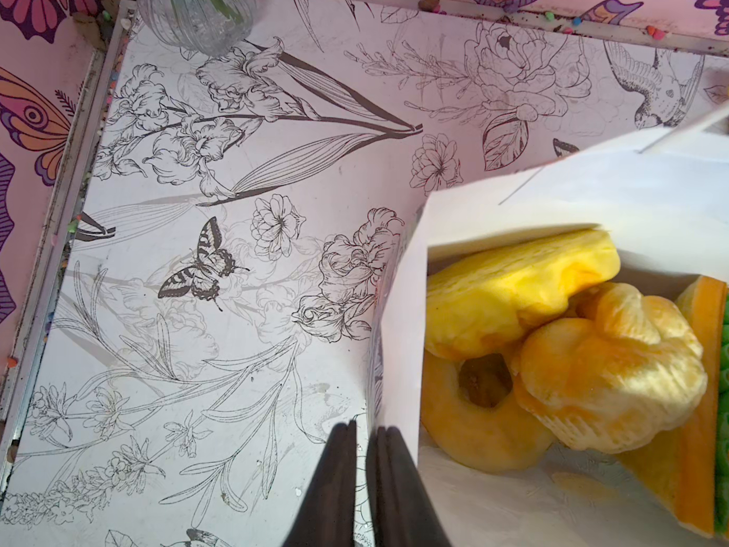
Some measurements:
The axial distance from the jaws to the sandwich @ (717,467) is 3.8 cm.
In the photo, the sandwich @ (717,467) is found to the right of the gripper.
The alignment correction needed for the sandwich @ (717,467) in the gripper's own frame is 15.8 cm right and 7.0 cm down.
